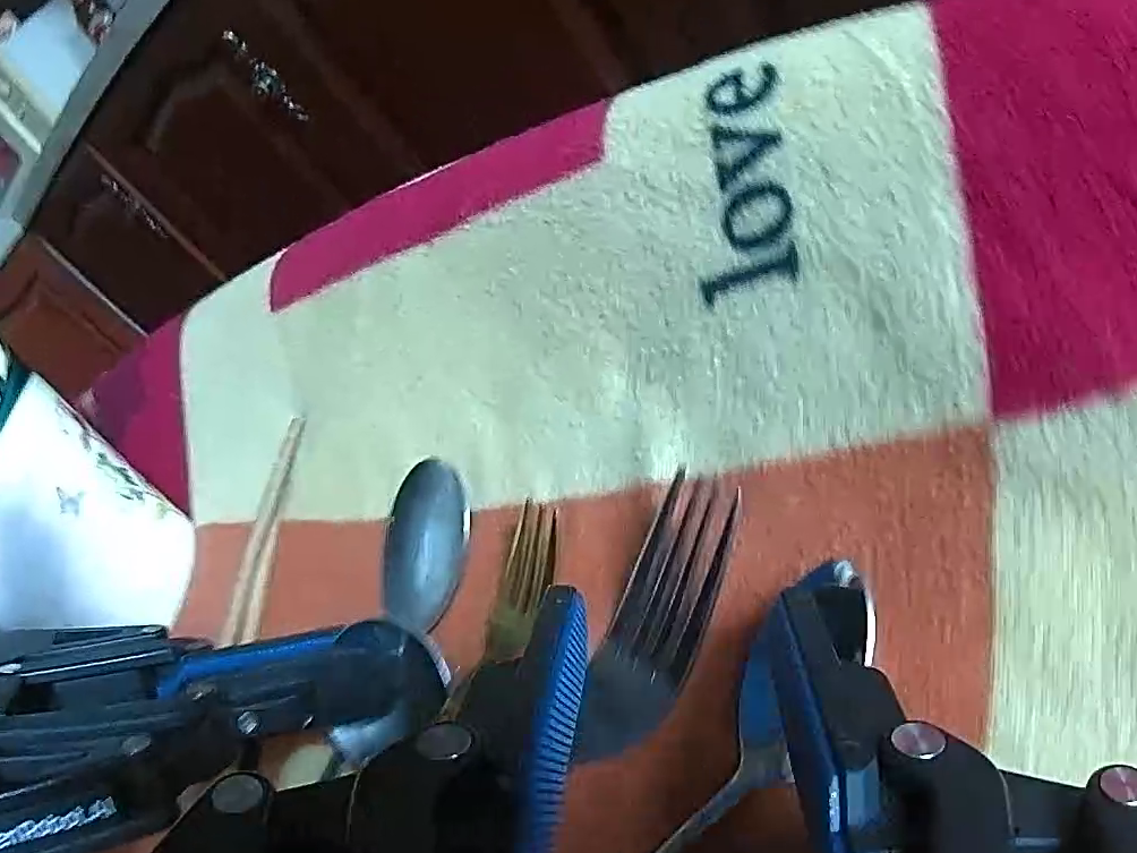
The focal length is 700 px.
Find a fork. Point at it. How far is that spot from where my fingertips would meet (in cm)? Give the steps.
Where the fingertips would meet: at (671, 627), depth ≈ 12.9 cm
Fork: at (643, 664), depth ≈ 13.8 cm
Forward = object depth − fingertip depth = 13.8 − 12.9 = 0.9 cm
Right of the fingertips ≈ -0.6 cm
Down from the fingertips ≈ 1.1 cm
Straight-line distance = √(forward² + right² + down²) = √(0.9² + (-0.6)² + 1.1²) = 1.5 cm
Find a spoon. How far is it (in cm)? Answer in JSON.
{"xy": [429, 520], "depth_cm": 18.0}
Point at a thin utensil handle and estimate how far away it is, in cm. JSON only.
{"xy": [750, 776], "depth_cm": 11.8}
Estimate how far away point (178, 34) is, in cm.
53.2
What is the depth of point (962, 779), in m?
0.070
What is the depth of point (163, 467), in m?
0.298
